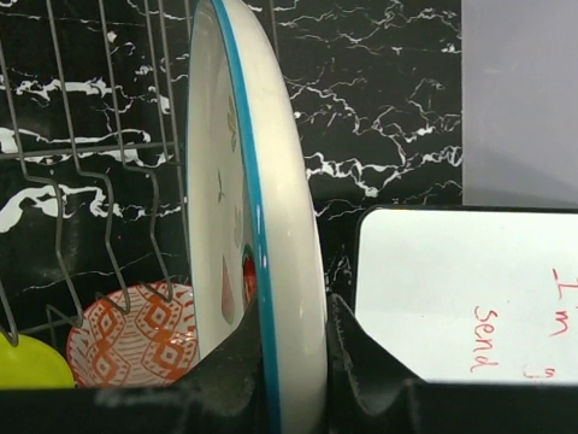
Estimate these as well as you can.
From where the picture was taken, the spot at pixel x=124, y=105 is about 34.8 cm away.
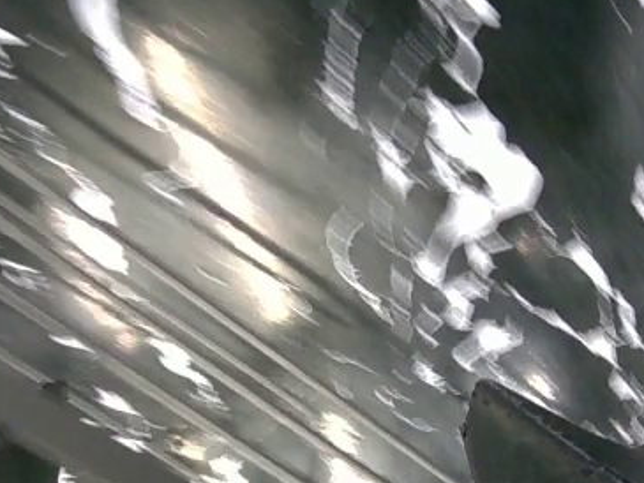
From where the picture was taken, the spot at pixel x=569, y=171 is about 20.1 cm away.
